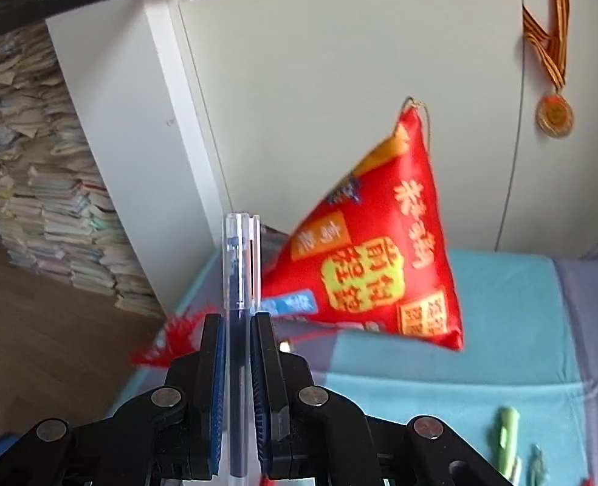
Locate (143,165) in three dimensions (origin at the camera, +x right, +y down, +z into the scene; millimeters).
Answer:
(-287, -145, 644)

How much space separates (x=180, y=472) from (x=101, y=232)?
1.037 meters

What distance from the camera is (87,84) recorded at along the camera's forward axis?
551mm

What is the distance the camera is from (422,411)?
282 mm

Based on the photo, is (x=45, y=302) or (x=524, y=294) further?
(x=45, y=302)

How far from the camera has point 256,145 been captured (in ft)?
2.087

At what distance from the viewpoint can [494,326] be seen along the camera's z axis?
1.105 feet

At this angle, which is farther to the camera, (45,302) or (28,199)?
(45,302)

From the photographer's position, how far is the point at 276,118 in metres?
0.593

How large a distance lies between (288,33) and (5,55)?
772 mm

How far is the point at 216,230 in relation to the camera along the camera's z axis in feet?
2.389

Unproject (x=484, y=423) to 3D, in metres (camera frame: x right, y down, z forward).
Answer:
(0.161, 0.149, 0.262)

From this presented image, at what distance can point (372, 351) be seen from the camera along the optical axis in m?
0.337

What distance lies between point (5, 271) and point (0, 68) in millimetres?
1030

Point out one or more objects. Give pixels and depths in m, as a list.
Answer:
- blue gel pen [238, 358]: 0.114 m

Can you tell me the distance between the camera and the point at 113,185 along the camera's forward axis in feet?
2.302

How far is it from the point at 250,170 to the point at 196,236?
17.9 cm

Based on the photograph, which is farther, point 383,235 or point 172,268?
point 172,268
